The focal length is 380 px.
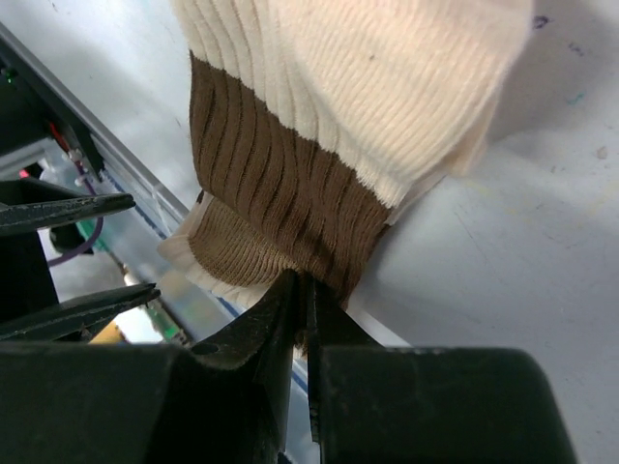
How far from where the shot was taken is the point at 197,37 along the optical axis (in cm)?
10.1

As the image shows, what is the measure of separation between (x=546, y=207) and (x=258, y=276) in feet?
0.341

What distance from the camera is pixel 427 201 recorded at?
9.0 centimetres

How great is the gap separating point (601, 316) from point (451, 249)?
3.2 centimetres

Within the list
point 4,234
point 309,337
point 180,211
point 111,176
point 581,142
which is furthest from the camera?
point 111,176

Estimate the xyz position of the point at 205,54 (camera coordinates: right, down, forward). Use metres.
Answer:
(-0.031, -0.049, 0.105)

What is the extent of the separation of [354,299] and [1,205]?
0.123 metres

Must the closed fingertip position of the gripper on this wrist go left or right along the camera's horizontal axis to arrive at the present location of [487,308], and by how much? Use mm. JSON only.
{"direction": "right", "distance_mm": 49}

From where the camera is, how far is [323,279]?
12.3 centimetres

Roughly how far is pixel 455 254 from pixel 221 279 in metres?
0.094

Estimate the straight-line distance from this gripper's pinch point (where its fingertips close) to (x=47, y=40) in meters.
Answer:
0.246

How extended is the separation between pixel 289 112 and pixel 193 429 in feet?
0.252

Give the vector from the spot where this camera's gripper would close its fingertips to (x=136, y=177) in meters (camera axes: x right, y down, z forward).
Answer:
(-0.129, -0.058, 0.132)

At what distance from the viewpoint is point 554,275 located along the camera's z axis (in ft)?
0.250

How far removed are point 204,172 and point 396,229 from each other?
71 mm

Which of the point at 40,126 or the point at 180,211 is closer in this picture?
the point at 180,211

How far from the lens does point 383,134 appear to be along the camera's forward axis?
6.6 cm

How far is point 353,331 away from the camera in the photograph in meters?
0.086

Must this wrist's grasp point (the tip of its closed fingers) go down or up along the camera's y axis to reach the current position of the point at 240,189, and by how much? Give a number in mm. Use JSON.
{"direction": "up", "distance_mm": 32}

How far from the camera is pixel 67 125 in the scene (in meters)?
0.320

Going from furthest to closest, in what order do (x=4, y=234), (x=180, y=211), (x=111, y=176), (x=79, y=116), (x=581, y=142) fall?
(x=111, y=176), (x=79, y=116), (x=180, y=211), (x=4, y=234), (x=581, y=142)

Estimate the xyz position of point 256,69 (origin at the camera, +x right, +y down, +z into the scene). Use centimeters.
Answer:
(-1.5, -4.0, 9.5)

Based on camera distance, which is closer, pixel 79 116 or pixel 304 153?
pixel 304 153

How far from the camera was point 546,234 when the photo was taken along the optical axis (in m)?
0.072

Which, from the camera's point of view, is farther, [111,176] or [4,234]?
[111,176]

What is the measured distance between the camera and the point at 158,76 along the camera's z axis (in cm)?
15.8

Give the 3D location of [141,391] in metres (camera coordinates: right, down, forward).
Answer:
(-0.015, 0.013, 0.031)
